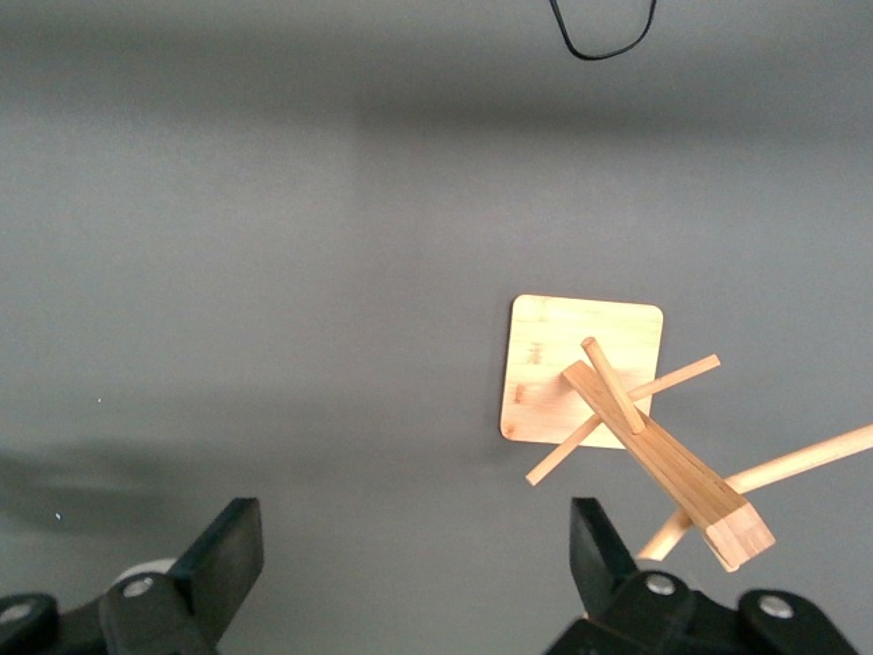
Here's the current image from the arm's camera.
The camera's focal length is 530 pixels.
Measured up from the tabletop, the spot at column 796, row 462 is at thirty-two centimetres.
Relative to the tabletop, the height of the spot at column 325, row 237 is zero centimetres.
